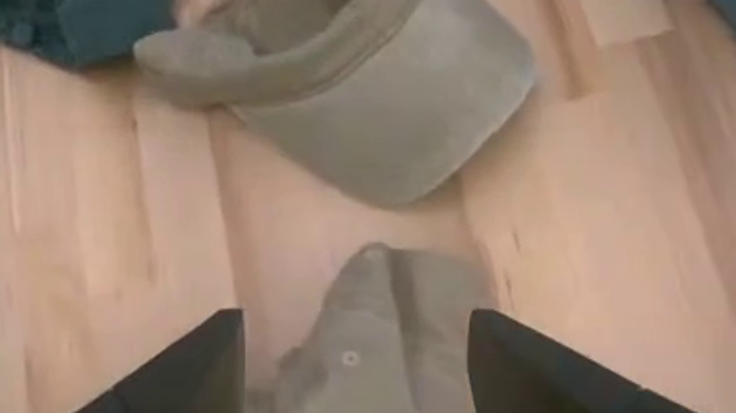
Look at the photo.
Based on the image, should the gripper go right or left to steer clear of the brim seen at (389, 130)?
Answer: left
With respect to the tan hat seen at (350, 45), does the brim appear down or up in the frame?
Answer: down
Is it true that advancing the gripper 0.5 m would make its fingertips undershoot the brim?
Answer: No.
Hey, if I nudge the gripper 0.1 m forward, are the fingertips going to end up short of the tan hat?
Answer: Yes.
